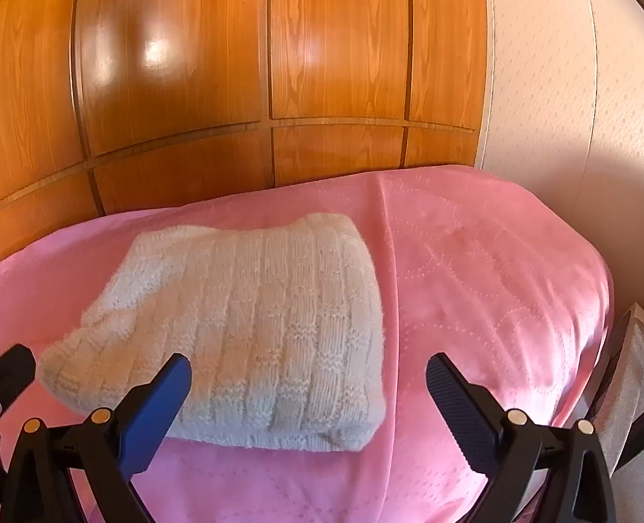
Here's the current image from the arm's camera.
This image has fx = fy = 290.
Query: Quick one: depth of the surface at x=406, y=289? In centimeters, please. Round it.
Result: 32
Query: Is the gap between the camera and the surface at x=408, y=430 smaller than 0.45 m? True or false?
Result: True.
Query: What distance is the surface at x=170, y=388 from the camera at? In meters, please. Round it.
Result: 0.08
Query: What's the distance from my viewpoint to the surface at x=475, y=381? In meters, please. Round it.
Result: 0.22
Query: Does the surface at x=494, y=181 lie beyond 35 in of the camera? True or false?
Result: False.
